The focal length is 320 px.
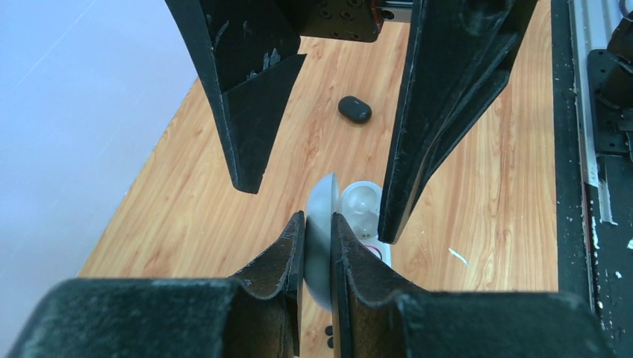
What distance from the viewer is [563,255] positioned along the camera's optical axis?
393mm

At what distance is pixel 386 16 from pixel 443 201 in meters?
0.38

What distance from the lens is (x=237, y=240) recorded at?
1.672ft

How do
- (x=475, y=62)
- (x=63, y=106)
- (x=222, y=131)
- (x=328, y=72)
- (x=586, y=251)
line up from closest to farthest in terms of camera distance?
(x=475, y=62) → (x=222, y=131) → (x=586, y=251) → (x=63, y=106) → (x=328, y=72)

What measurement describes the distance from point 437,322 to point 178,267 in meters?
0.55

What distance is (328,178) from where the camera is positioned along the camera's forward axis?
6.04 inches

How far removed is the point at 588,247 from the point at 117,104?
75.1 cm

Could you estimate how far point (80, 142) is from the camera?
0.52 meters

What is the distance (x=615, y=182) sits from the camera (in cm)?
41.8

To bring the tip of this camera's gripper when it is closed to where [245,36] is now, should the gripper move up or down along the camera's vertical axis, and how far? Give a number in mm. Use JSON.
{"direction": "up", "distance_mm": 71}

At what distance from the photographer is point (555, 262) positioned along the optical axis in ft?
1.28

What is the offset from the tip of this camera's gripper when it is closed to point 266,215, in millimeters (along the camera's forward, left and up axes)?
(370, 89, -37)

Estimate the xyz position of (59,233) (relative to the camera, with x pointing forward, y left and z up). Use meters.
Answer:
(0.515, 0.424, -0.082)

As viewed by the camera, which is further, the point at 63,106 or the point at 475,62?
the point at 63,106

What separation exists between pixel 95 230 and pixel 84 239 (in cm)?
2.1

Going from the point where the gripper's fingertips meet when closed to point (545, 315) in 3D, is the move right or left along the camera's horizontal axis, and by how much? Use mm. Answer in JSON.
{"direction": "right", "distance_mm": 24}

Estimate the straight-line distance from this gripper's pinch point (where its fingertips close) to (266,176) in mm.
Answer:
420

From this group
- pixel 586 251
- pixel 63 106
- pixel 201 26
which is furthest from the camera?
pixel 63 106

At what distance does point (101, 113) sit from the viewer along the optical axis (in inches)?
21.68

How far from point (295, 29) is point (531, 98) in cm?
50.6

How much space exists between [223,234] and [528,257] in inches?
17.11

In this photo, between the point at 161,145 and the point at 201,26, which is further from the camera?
the point at 161,145

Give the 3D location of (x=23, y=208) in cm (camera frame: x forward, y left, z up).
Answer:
(46.6, 43.6, -3.9)

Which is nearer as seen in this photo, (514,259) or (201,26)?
(201,26)

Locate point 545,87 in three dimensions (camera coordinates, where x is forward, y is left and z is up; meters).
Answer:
(0.513, -0.359, 0.152)

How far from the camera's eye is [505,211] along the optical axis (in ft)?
1.42

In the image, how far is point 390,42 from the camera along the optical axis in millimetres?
649
